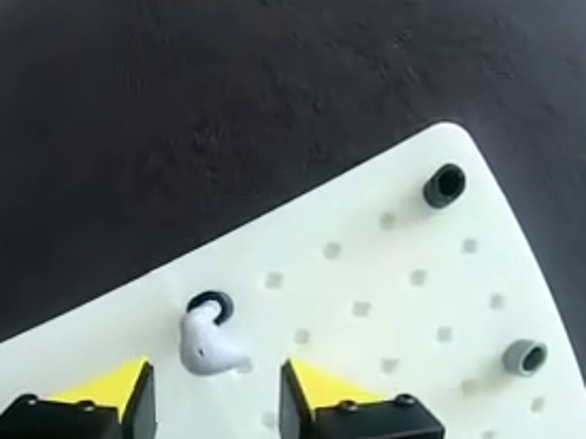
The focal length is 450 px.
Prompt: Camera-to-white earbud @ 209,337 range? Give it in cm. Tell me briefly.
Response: The white earbud @ 209,337 sits about 10.8 cm away.

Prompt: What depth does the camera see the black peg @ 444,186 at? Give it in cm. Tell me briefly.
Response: The depth is 13.8 cm.

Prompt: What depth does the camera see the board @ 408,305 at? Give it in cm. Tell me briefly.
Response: About 13.6 cm from the camera.

